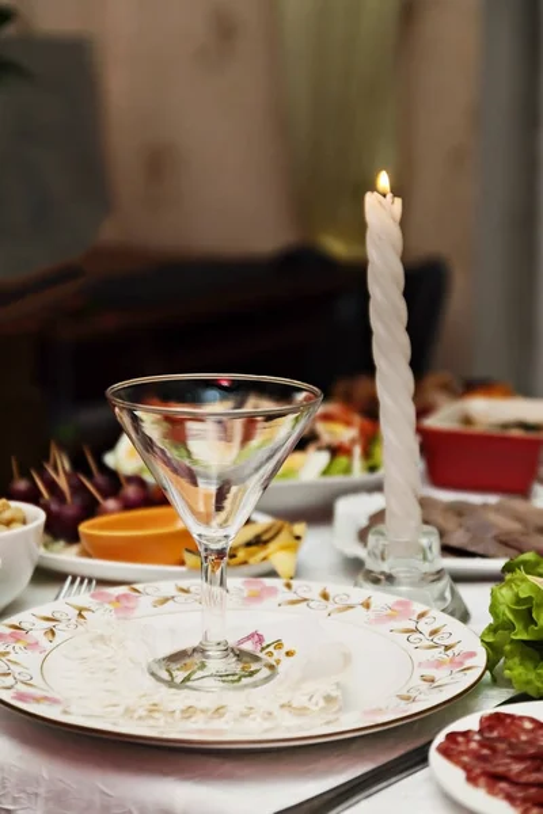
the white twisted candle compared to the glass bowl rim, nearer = The glass bowl rim
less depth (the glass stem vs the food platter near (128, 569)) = The glass stem
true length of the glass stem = 0.062 m
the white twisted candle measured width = 0.019 m
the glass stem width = 0.013 m
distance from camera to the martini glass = 0.954 m
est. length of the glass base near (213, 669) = 0.067 m
